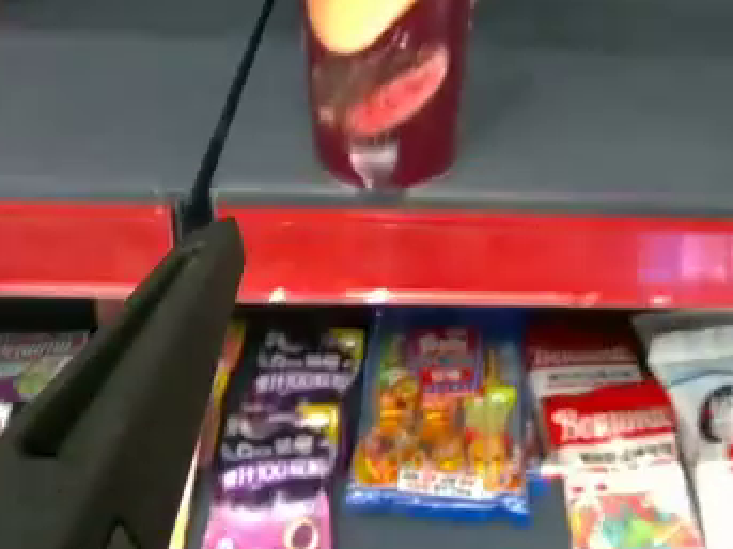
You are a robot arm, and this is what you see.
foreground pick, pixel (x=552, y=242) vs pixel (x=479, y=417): Pixel (x=552, y=242)
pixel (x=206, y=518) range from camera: 62.6 cm
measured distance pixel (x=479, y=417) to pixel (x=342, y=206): 40.9 cm
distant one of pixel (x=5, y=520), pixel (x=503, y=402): Pixel (x=503, y=402)
